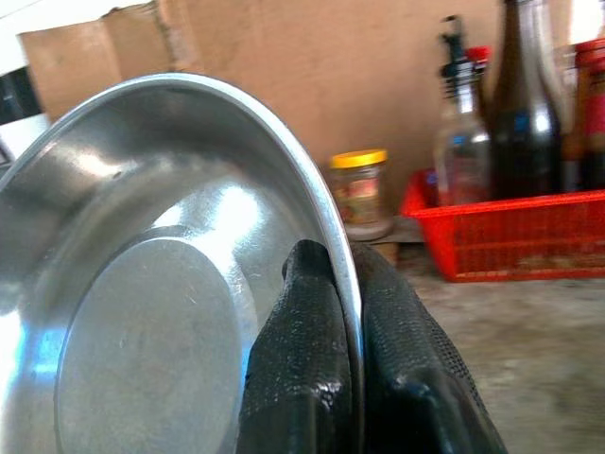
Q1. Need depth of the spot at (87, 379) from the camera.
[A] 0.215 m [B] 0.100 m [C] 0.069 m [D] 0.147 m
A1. D

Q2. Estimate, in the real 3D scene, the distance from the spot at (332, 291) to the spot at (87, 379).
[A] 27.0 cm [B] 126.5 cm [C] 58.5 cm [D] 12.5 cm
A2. D

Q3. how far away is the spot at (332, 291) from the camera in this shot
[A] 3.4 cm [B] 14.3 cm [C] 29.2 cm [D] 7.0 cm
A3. D

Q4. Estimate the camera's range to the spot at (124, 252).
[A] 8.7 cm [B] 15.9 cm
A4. B

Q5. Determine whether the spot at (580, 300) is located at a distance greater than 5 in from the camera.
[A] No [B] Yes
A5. B

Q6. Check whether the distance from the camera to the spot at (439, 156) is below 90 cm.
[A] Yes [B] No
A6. A

